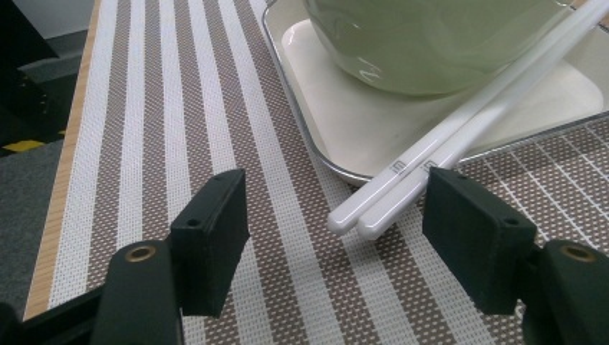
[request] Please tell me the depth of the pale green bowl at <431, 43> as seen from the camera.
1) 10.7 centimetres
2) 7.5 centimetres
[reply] 1
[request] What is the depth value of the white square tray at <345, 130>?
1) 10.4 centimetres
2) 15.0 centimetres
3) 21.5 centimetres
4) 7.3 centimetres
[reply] 2
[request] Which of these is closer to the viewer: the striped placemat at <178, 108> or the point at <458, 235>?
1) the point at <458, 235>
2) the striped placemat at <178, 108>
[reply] 1
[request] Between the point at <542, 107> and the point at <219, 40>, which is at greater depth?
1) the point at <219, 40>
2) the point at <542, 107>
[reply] 1
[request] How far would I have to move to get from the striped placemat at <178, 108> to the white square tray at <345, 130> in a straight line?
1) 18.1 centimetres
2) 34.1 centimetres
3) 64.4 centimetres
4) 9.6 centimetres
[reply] 4
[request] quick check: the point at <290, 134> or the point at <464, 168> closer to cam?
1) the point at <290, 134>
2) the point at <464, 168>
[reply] 2
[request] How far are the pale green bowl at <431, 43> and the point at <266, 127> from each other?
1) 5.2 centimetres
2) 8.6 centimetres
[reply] 2
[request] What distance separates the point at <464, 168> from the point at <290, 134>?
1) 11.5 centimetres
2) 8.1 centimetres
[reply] 2
